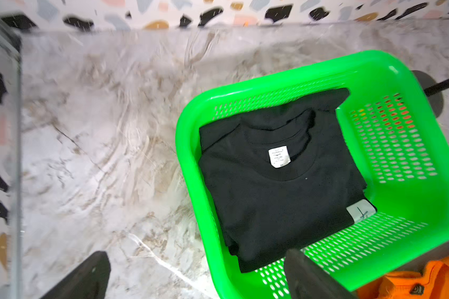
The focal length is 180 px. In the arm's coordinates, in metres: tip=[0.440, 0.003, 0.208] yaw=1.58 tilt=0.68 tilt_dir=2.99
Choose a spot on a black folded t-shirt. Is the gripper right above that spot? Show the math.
Black folded t-shirt: at (277, 191)
Spot straight below the gripper: (183, 217)
Error right in the image ≈ 0.145 m
Error up in the image ≈ 0.036 m
Image right, in the arm's axes = (cos(yaw), sin(yaw)) = (cos(1.58), sin(1.58)) = (-0.009, 1.000)
Image up, in the arm's axes = (-sin(yaw), cos(yaw)) = (-1.000, -0.009)
Move = error right × image right + error up × image up = 0.145 × (-0.009, 1.000) + 0.036 × (-1.000, -0.009) = (-0.037, 0.145) m
New position = tip + move = (0.440, 0.003) + (-0.037, 0.145) = (0.403, 0.148) m
Distance to move = √((-0.037)² + 0.145²) = 0.150 m
Lined up (within 0.02 m)? 0.150 ≥ 0.02, so no
